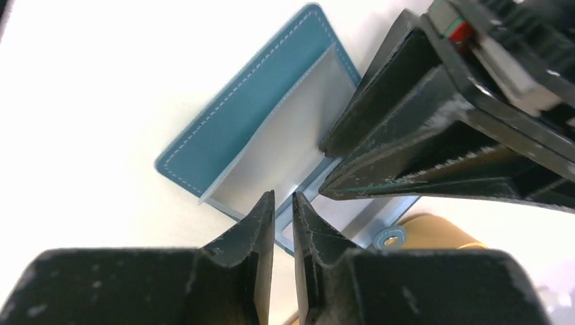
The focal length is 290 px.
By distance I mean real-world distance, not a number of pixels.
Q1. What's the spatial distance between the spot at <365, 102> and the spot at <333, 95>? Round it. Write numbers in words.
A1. two centimetres

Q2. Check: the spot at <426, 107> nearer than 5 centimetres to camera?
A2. no

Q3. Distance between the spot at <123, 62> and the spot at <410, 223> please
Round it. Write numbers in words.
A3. twenty-one centimetres

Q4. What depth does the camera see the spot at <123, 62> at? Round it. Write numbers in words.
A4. twelve centimetres

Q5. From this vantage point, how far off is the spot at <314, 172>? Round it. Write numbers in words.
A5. eighteen centimetres

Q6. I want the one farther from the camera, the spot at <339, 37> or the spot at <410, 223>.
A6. the spot at <410, 223>

